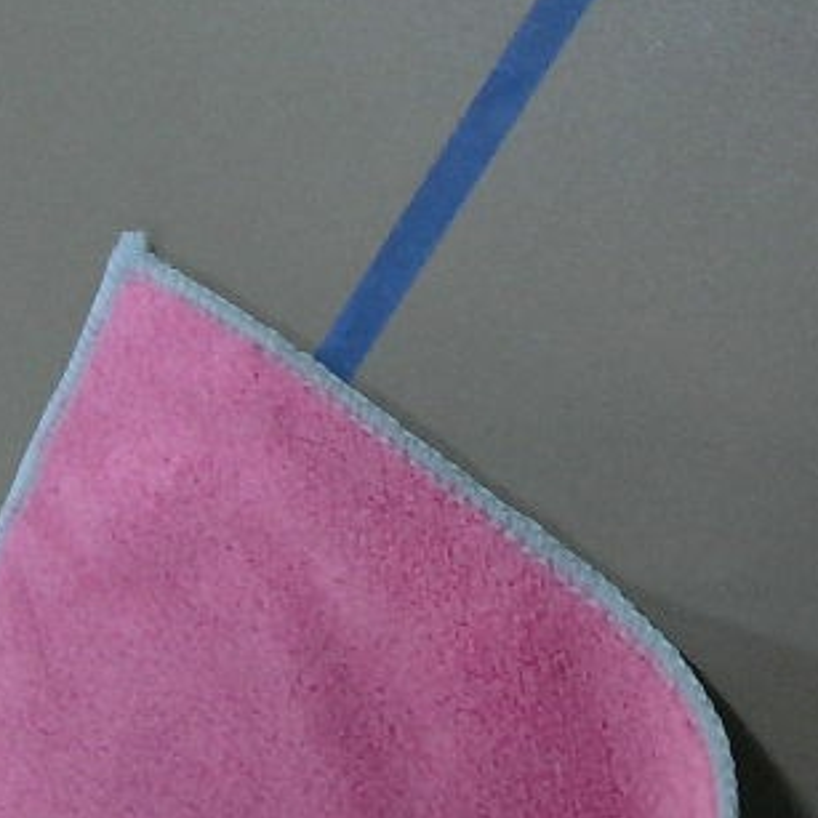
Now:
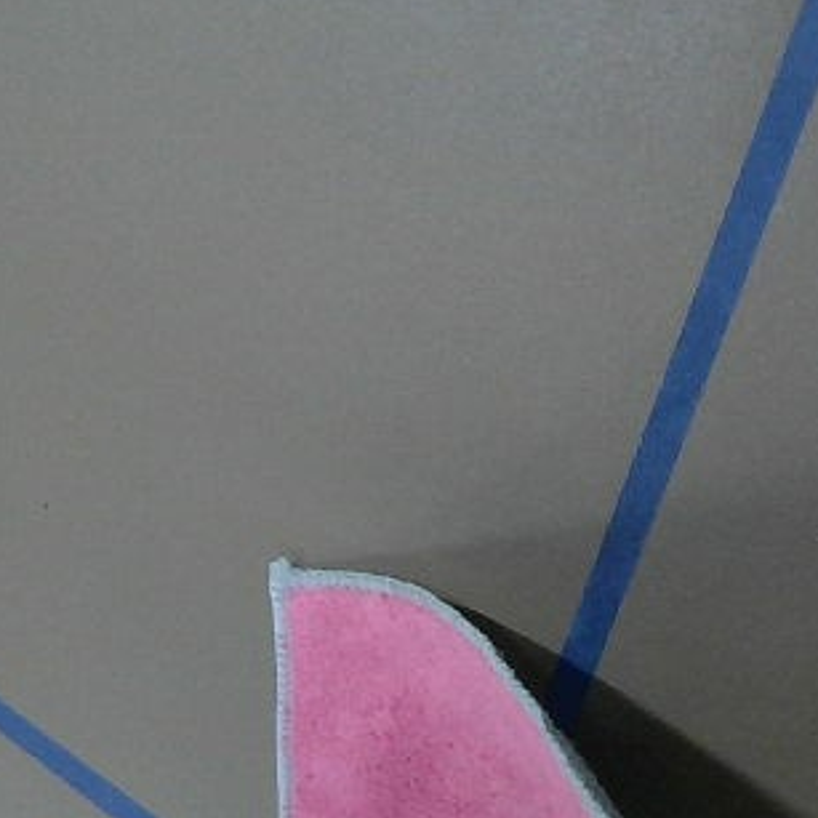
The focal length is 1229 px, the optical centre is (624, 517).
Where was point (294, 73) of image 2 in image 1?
out of view
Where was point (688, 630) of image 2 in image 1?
[458, 365]
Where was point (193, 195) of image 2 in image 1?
out of view
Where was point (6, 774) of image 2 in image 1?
out of view
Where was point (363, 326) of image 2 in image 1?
out of view
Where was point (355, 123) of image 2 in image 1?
out of view
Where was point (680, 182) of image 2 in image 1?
out of view
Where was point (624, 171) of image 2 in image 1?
out of view
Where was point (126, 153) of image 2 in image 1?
out of view
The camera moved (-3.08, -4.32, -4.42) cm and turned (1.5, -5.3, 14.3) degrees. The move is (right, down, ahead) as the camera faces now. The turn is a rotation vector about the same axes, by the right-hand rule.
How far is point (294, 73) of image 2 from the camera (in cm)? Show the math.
Match in image 1: out of view, so can't triangulate
Estimated depth ~ 32.4 cm
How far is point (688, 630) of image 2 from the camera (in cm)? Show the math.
Match in image 1: (458, 365)
Lens distortion: small
Corrected for the turn = (458, 365) rotated by (-1.5, 5.3, -14.3) degrees = (544, 430)
Shift in y = 430 - 630 = -200 px
Pixels from centre = 430 - 517 = -87 px
Depth = (focal length * move down - pixels from centre * move ahead) / shift = (1229 * (-4.32) - (-87) * (-4.42)) / (-200) = (-5309.28 - 384.54) / (-200) = -5693.82 / (-200) = 28.5 cm
